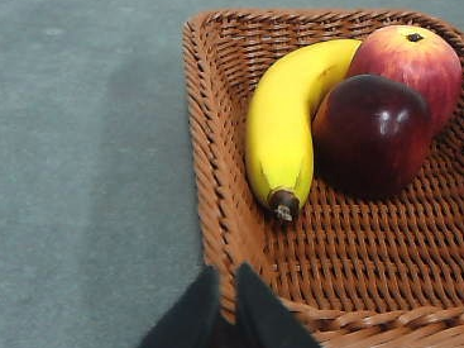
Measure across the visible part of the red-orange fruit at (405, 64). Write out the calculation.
True size ≈ 6.4 cm
Edges: (368, 37), (456, 103)
Size in pixels = sqrt((456 - 368)^2 + (103 - 37)^2) = 110 px
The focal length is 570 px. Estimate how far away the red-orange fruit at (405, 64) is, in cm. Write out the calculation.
Depth = focal length * true size / size in pixels = 570 * 6.4 / 110 = 33.2 cm
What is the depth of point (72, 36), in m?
0.506
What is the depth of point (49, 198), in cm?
31.8
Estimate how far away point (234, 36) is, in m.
0.406
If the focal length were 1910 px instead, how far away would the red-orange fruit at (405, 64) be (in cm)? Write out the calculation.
Depth = focal length * true size / size in pixels = 1910 * 6.4 / 110 = 111.1 cm
